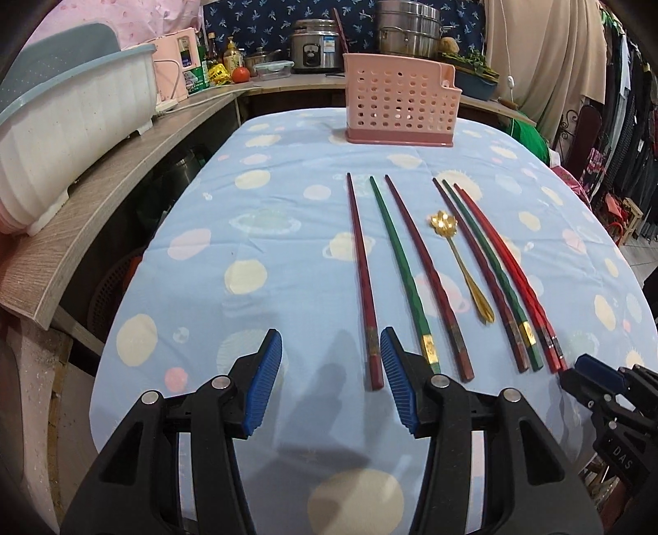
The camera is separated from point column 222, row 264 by 0.20 meters.
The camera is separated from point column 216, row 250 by 0.21 meters.
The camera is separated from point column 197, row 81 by 0.61 meters.
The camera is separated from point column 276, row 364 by 0.11 meters.
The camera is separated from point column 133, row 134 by 0.33 meters.
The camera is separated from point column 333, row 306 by 0.17 meters.
